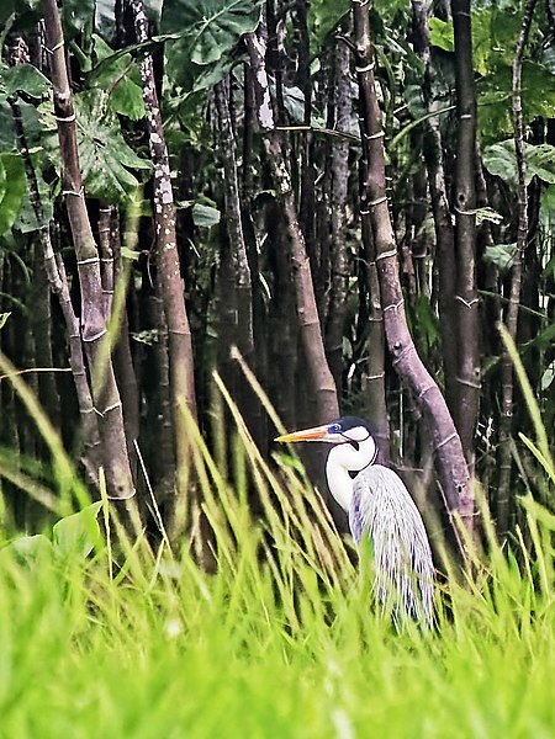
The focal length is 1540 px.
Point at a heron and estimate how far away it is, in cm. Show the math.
Location: (379, 517)
Opposite edges: (332, 421), (431, 623)
Apparent span = sqrt((431 - 332)**2 + (623 - 421)**2) = 225 px
Real span ~ 59.0 cm
Distance = focal length * real span / apparent span = 1540 * 59.0 / 225 = 403.8 cm
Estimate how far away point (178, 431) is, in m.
4.079
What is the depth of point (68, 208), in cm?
406.7
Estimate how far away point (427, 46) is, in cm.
417.1
